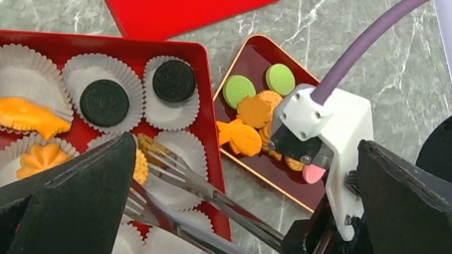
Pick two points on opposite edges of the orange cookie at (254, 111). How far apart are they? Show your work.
Real span ≈ 3.3 cm
Opposite edges: (248, 125), (261, 100)
Span in pixels = √((261 - 248)² + (125 - 100)²) = 28 px
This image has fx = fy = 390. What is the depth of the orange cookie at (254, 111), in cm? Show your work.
Depth = focal length × real span / span in pixels = 390 × 3.3 / 28 = 46.0 cm
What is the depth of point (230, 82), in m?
0.472
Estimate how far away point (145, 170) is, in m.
0.373
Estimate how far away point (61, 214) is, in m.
0.096
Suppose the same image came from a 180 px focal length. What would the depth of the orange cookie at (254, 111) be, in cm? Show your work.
Depth = focal length × real span / span in pixels = 180 × 3.3 / 28 = 21.2 cm
